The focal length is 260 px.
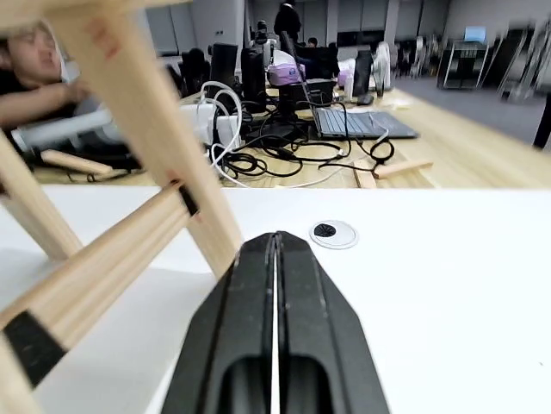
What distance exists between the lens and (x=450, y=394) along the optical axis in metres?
0.167

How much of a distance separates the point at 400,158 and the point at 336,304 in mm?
573

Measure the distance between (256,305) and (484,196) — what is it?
44.7 centimetres

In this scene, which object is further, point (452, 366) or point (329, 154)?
point (329, 154)

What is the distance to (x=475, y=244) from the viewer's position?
29.1 centimetres

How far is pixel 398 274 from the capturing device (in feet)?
0.839

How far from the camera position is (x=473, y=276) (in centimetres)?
25.1

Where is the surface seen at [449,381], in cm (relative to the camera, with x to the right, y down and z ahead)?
(11.6, 10.6, 17.3)

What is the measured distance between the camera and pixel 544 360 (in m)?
0.180

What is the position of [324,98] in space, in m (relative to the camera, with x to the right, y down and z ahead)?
(0.208, -0.517, 1.102)

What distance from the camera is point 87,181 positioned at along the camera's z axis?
0.495 metres

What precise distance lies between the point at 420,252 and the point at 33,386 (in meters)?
0.311

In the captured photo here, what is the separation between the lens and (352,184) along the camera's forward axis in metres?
0.456

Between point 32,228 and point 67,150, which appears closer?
point 32,228

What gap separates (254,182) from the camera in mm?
472

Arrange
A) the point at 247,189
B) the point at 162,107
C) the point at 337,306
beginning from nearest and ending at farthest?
the point at 337,306, the point at 162,107, the point at 247,189

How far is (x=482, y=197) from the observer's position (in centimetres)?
37.6

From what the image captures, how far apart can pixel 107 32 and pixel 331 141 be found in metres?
0.600

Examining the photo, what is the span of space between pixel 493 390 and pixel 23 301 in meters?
0.255

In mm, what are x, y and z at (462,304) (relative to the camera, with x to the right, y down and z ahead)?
(161, 71, 225)

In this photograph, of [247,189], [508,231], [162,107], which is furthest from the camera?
[247,189]

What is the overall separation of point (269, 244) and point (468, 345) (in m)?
0.201

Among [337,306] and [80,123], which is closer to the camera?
[337,306]
